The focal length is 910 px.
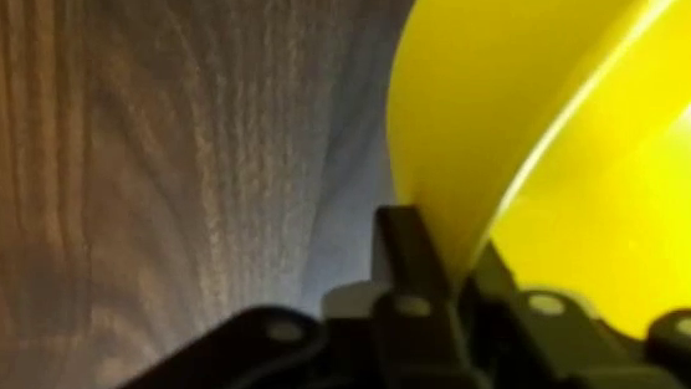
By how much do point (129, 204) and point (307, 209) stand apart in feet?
0.199

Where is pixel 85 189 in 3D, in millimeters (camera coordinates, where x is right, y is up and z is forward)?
(-79, 2, 270)

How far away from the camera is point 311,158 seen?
0.963 feet

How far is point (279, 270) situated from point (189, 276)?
0.032m

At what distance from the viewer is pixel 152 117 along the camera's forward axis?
0.263 m

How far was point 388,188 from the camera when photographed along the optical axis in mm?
314

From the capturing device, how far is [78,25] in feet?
0.779

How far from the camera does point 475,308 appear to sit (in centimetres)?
14.1

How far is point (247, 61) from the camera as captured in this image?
263 millimetres

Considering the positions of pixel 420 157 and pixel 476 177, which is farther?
pixel 420 157

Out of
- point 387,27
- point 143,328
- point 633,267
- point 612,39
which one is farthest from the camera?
point 143,328

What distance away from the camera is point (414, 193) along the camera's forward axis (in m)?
0.169

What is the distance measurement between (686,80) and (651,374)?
15.8 cm

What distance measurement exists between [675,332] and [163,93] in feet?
0.564

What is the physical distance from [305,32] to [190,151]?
0.050 m

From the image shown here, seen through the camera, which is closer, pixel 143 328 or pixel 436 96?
pixel 436 96

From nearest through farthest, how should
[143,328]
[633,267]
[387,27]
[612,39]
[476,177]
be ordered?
[612,39] → [476,177] → [633,267] → [387,27] → [143,328]

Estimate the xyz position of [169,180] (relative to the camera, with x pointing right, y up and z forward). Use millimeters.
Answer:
(-55, 4, 279)

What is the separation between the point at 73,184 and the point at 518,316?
17.6 cm

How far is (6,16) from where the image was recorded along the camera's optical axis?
0.750 feet

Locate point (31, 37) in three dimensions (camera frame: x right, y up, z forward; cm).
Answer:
(-8.3, 4.2, 23.5)

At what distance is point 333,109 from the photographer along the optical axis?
11.22 inches

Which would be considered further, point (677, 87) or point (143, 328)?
point (143, 328)
